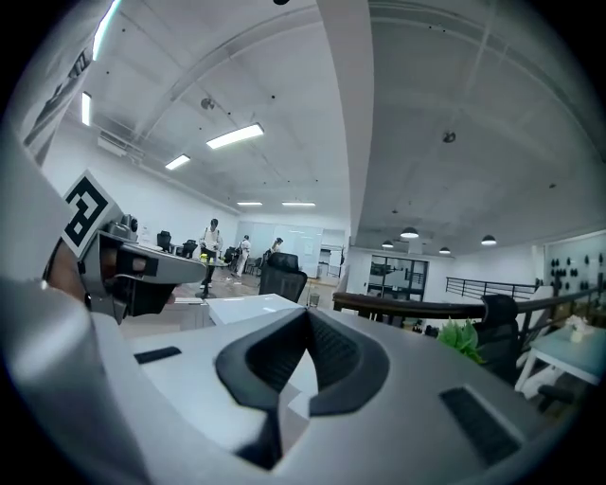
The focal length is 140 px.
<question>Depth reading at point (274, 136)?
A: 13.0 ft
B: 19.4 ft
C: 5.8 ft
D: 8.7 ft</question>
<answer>D</answer>
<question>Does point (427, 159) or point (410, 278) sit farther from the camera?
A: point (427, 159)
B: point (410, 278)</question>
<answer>B</answer>
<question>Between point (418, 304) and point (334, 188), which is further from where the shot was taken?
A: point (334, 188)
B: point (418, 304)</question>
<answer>A</answer>
